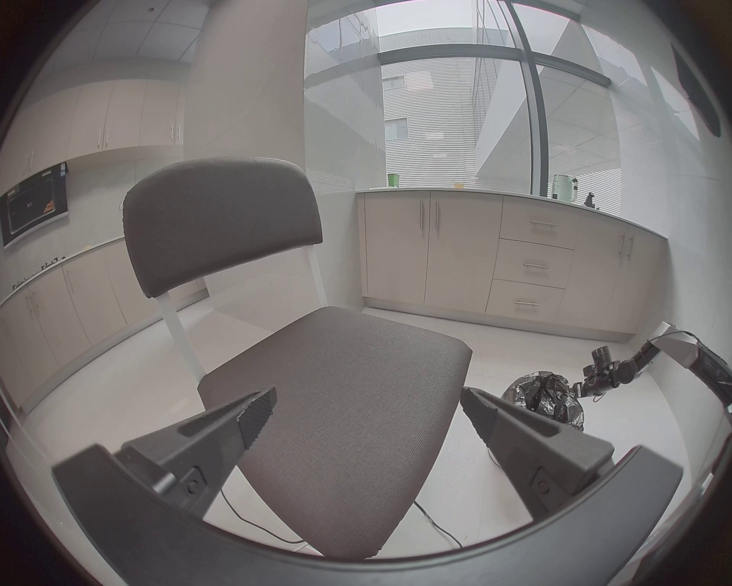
**Question:** Quick one: the spot at pixel 460,298 or the spot at pixel 443,455, which is farther out from the camera? Tell me briefly.
**Answer:** the spot at pixel 460,298

**Question:** Quick one: the spot at pixel 275,143 or the spot at pixel 453,328, which is farther out from the camera? Tell me briefly.
**Answer:** the spot at pixel 453,328

**Question:** Quick one: the spot at pixel 253,338 or the spot at pixel 366,459, which is farther out from the camera? Tell me briefly.
**Answer:** the spot at pixel 253,338

**Question:** Where along the depth axis is the spot at pixel 341,168, counting from the camera? Tell me briefly.
**Answer:** 87.4 cm from the camera.

**Question:** How far do you reckon the spot at pixel 341,168 is from the spot at pixel 443,455? Answer in a sentence.
**Answer:** The distance is about 124.9 cm.

**Question:** Tell me how far it is between the spot at pixel 460,298 and the spot at pixel 275,143. Tell me briefly.
**Answer:** 121.5 cm or so.

**Question:** how far the spot at pixel 453,328 from the spot at pixel 366,459
Answer in a sentence.
**Answer:** I'd say 112.5 cm.

